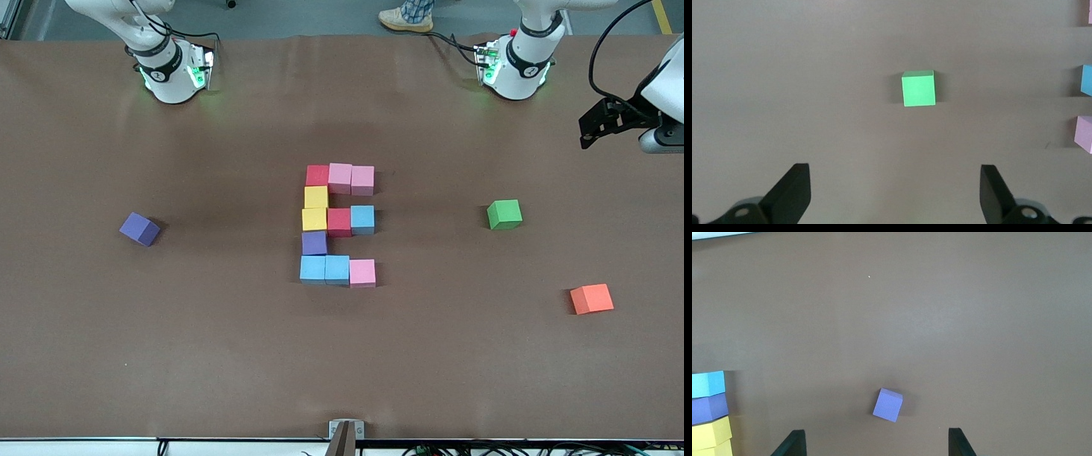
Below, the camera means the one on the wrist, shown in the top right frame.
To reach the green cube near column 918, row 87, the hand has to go right.
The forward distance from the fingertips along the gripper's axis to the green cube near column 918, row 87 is 15.8 inches.
